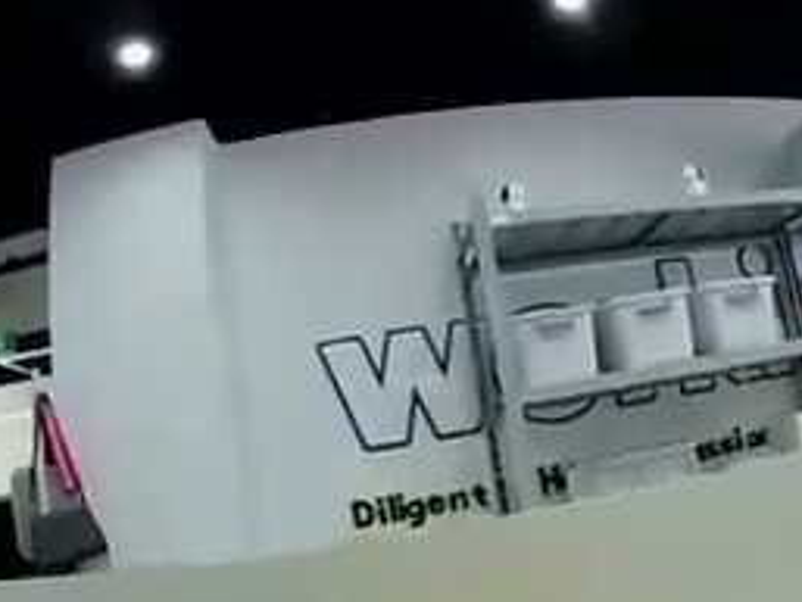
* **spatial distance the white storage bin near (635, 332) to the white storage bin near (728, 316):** 34.3cm
